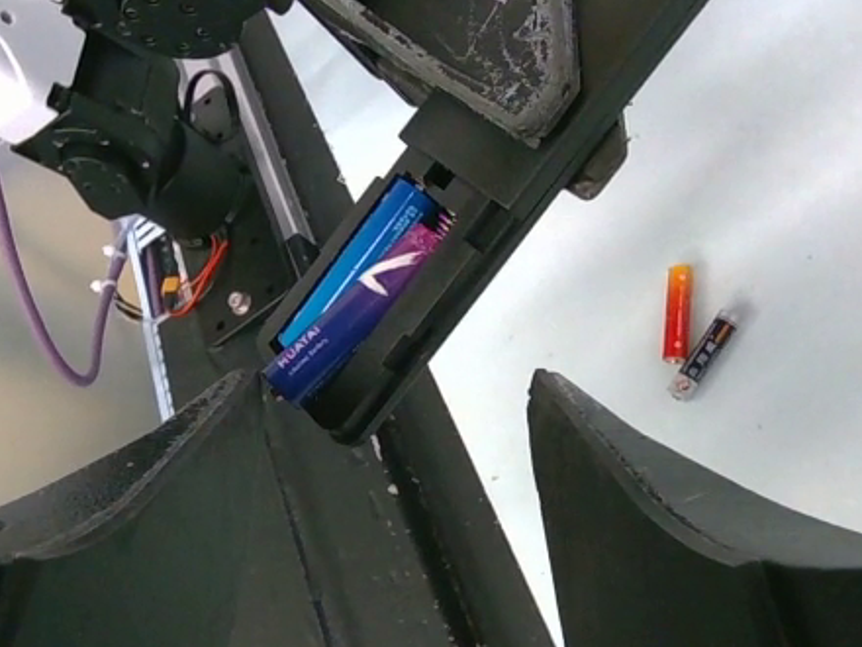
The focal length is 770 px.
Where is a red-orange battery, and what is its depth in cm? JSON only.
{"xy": [676, 338], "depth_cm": 32.5}
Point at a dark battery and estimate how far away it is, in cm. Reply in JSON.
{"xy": [719, 332], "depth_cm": 31.7}
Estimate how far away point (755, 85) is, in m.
0.358
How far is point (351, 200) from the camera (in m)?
0.467
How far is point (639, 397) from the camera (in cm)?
33.3
